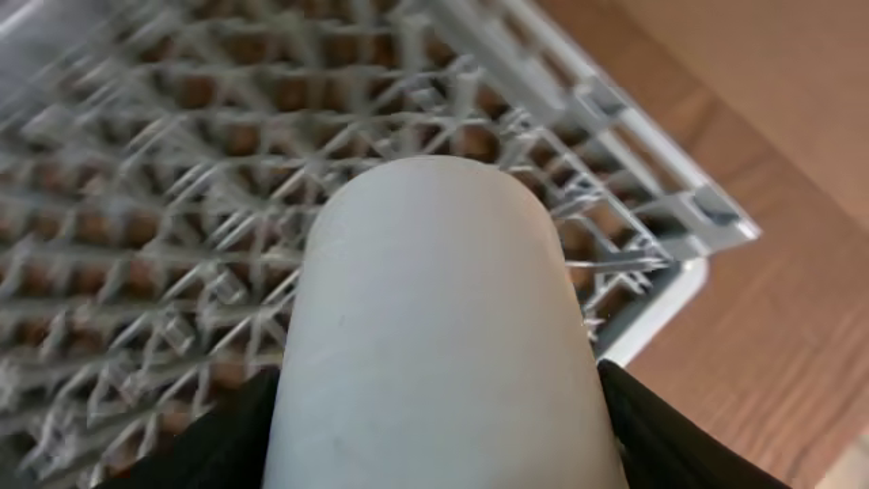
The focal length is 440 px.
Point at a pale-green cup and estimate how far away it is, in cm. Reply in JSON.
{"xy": [435, 313], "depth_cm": 7.3}
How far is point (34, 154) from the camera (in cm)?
34.1
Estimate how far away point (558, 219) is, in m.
0.348
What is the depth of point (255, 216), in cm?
33.8
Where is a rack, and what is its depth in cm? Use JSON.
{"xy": [151, 204], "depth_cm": 33.9}
